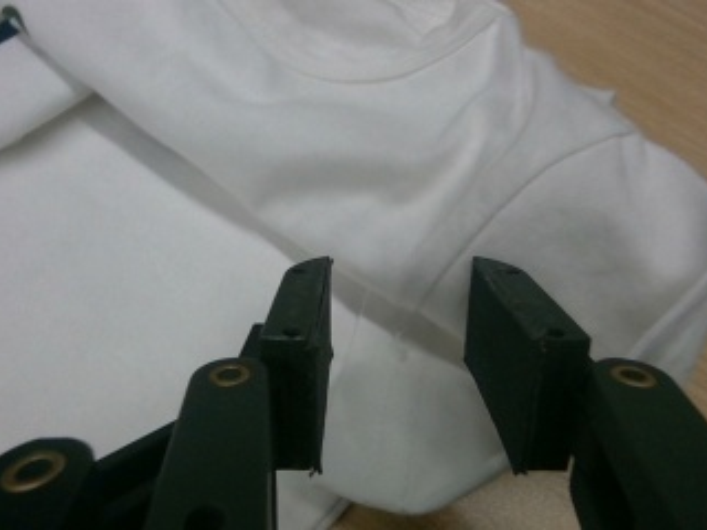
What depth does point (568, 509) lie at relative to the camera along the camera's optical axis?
113 millimetres

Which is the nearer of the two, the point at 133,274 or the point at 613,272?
the point at 613,272

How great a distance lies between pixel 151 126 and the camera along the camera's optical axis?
130mm

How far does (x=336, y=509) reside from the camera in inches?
4.31

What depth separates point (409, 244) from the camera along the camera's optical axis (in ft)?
0.358

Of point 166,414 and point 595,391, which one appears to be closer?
point 595,391

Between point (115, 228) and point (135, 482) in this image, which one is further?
point (115, 228)

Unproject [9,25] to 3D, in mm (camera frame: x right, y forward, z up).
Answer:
(-115, 160, 80)

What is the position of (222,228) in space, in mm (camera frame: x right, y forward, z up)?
(-38, 141, 11)

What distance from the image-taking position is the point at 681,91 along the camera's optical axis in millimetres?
180

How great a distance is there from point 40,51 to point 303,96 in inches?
3.52

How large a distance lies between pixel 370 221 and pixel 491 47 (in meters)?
0.067

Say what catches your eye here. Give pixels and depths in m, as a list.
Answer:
- cloth (224, 221): 0.142 m

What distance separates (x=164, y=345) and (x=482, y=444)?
8.4cm

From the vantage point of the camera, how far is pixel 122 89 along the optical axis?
13.2 cm

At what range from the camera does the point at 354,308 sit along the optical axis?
0.115 meters

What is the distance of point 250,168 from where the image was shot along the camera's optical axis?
0.121 m

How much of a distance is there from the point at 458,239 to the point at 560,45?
12.9 cm
